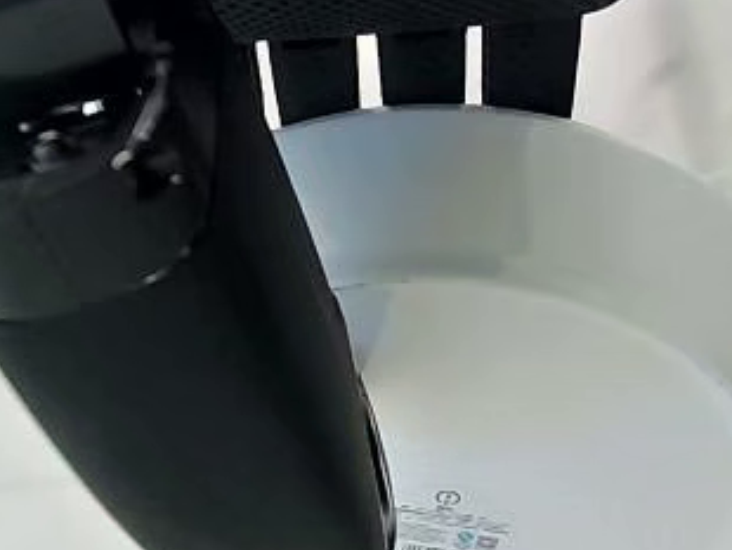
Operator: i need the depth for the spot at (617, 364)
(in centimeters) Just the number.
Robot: 10.4
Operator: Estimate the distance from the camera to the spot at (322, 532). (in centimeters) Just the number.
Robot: 7.8
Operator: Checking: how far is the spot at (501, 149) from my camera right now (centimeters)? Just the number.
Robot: 10.5
